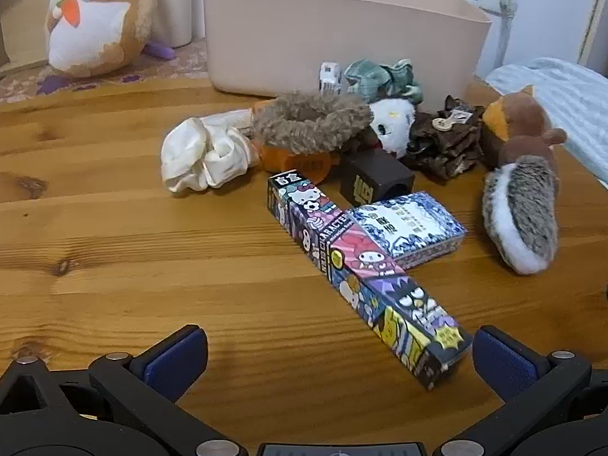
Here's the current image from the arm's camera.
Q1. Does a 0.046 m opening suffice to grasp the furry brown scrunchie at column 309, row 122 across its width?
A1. nope

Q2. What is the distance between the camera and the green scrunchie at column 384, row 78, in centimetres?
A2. 34.4 cm

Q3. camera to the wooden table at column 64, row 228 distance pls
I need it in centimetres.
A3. 23.7 cm

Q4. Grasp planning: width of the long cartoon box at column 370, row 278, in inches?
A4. 1.4 in

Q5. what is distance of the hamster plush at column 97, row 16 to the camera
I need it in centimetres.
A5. 37.0 cm

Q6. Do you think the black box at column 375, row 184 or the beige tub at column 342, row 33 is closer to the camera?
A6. the black box

